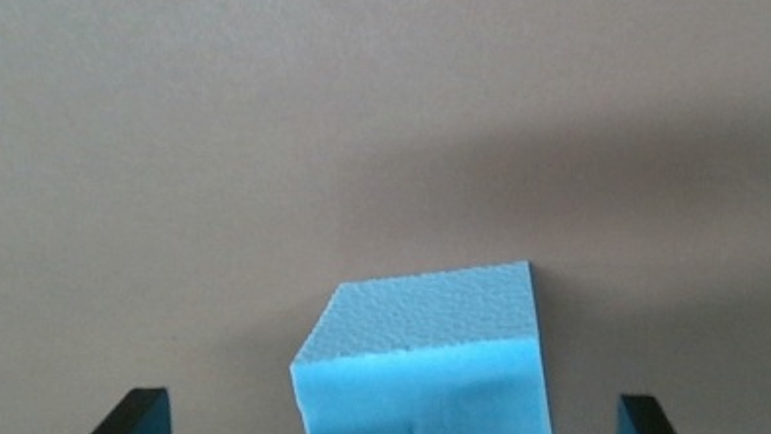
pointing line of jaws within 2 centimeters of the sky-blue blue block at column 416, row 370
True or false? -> true
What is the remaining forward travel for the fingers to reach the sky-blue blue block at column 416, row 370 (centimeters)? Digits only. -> 0.5
